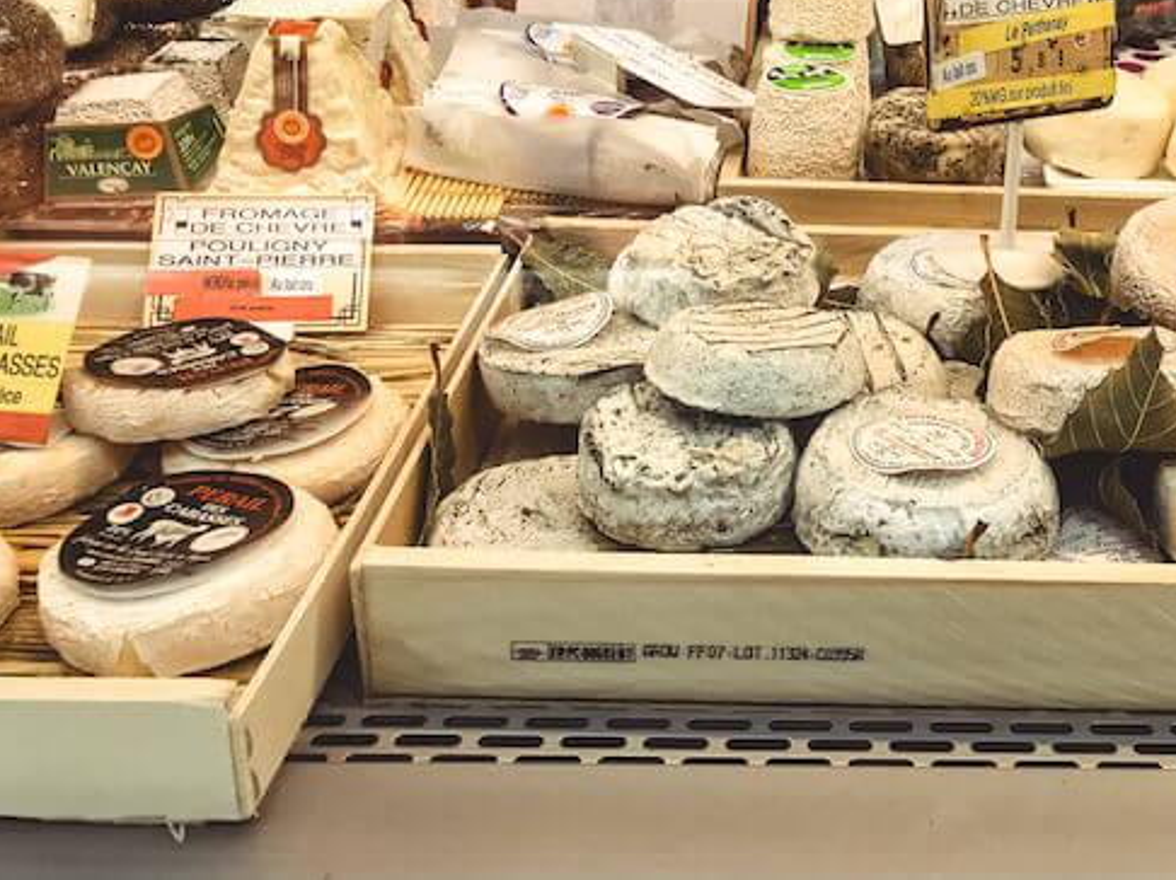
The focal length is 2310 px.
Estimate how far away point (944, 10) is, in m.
0.832
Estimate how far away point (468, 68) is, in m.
1.075
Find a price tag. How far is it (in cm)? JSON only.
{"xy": [262, 262], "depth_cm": 93.8}
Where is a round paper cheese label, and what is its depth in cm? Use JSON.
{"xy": [173, 530], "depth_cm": 75.3}
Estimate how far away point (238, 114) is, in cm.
101.5
